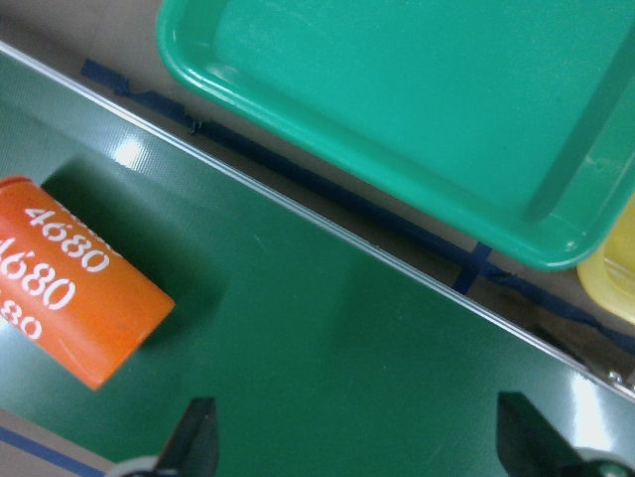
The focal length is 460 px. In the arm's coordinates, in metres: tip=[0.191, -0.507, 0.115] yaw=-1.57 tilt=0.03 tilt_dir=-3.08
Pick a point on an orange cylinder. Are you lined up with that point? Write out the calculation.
Orange cylinder: at (80, 302)
Going straight down, the gripper lands at: (345, 350)
Offset right in the image ~ -0.101 m
Offset up in the image ~ 0.034 m
Image right, in the arm's axes = (cos(yaw), sin(yaw)) = (cos(-1.57), sin(-1.57)) = (0.001, -1.000)
Image up, in the arm's axes = (-sin(yaw), cos(yaw)) = (1.000, 0.001)
Move = offset right * image right + offset up * image up = -0.101 * (0.001, -1.000) + 0.034 * (1.000, 0.001) = (0.034, 0.101) m
Target = tip + move = (0.191, -0.507) + (0.034, 0.101) = (0.225, -0.406) m
Distance to move = sqrt(0.034**2 + 0.101**2) = 0.107 m
Lined up (within 0.02 m)? 0.107 >= 0.02, so no
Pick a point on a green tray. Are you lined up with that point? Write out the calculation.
Green tray: at (486, 111)
Going straight down, the gripper lands at: (345, 350)
Offset right in the image ~ 0.082 m
Offset up in the image ~ 0.111 m
Image right, in the arm's axes = (cos(yaw), sin(yaw)) = (cos(-1.57), sin(-1.57)) = (0.001, -1.000)
Image up, in the arm's axes = (-sin(yaw), cos(yaw)) = (1.000, 0.001)
Move = offset right * image right + offset up * image up = 0.082 * (0.001, -1.000) + 0.111 * (1.000, 0.001) = (0.111, -0.082) m
Target = tip + move = (0.191, -0.507) + (0.111, -0.082) = (0.302, -0.589) m
Distance to move = sqrt(0.111**2 + (-0.082)**2) = 0.138 m
Lined up (within 0.02 m)? 0.138 >= 0.02, so no
